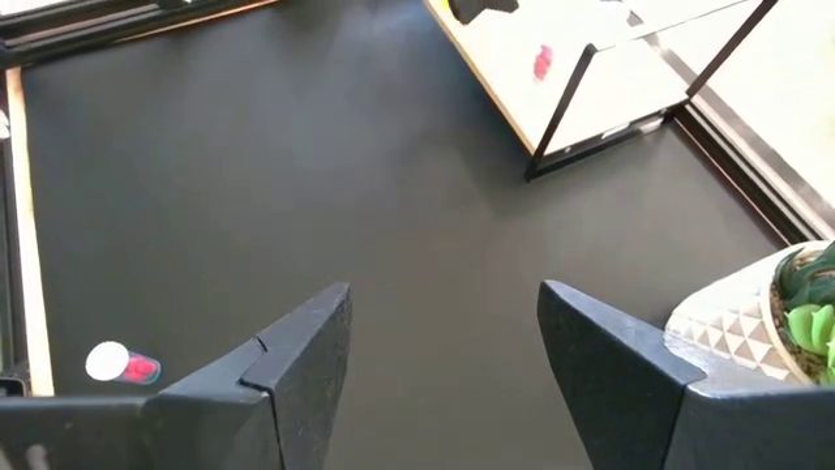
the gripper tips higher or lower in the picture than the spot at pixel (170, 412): higher
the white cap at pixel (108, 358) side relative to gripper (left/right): left
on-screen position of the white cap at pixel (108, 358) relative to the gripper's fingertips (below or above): below
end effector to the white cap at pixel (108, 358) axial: 16.8 centimetres
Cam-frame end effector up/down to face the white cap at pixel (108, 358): down
